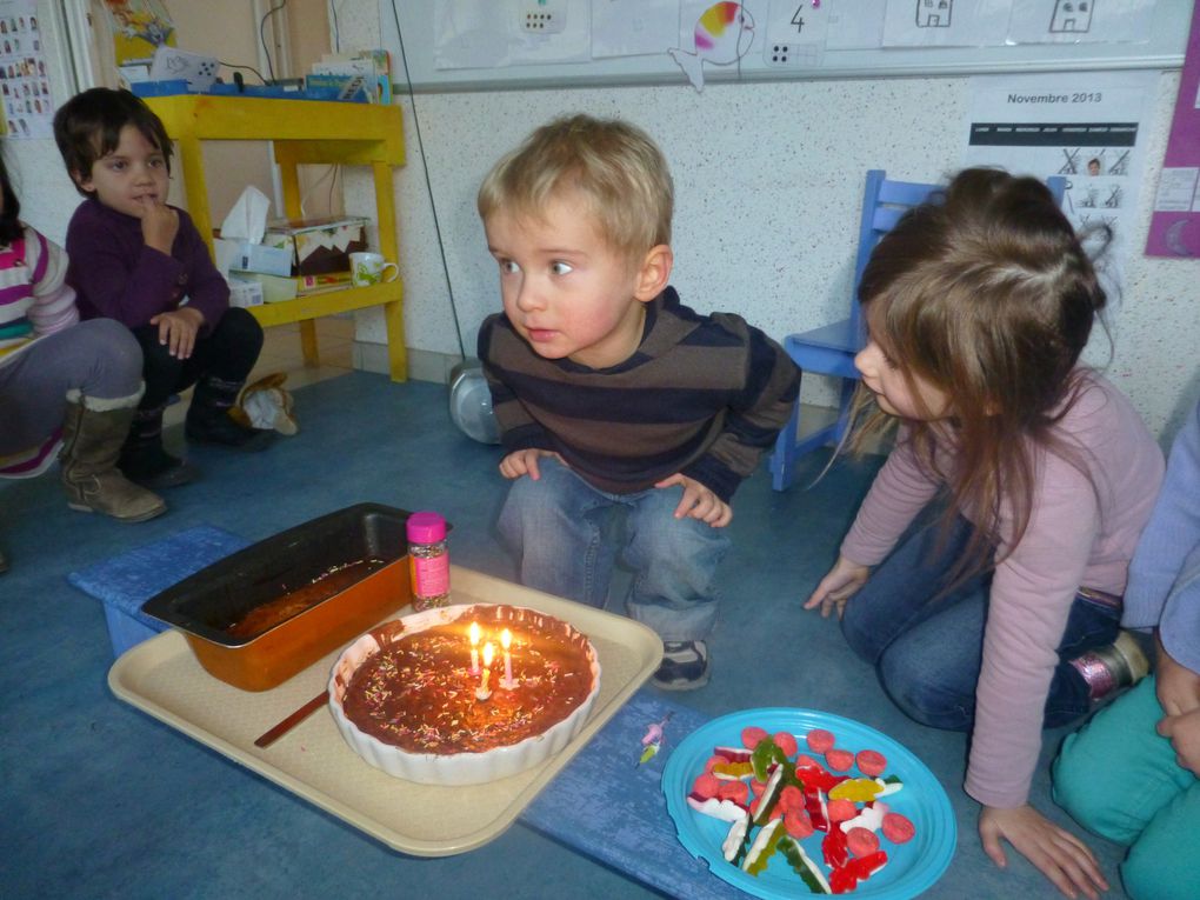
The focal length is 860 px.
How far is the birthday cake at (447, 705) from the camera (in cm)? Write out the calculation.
Edge pixels: (327, 693), (599, 693)
Real span ≈ 23.6 cm
Span in pixels = 599 - 327 = 272 px
Distance from the camera = focal length * real span / span in pixels = 860 * 23.6 / 272 = 74.6 cm
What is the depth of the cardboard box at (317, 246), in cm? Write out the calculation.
Edge pixels: (263, 243), (369, 231)
Real span ≈ 28.0 cm
Span in pixels = sqrt((369 - 263)^2 + (243 - 231)^2) = 107 px
Distance from the camera = focal length * real span / span in pixels = 860 * 28.0 / 107 = 225.0 cm
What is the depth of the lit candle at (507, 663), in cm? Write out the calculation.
Edge pixels: (507, 629), (508, 690)
Real span ≈ 5.4 cm
Span in pixels = sqrt((508 - 507)^2 + (690 - 629)^2) = 61 px
Distance from the camera = focal length * real span / span in pixels = 860 * 5.4 / 61 = 76.1 cm
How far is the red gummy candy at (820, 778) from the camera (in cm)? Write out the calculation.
Edge pixels: (795, 771), (846, 778)
Real span ≈ 4.8 cm
Span in pixels = sqrt((846 - 795)^2 + (778 - 771)^2) = 51 px
Distance from the camera = focal length * real span / span in pixels = 860 * 4.8 / 51 = 80.9 cm
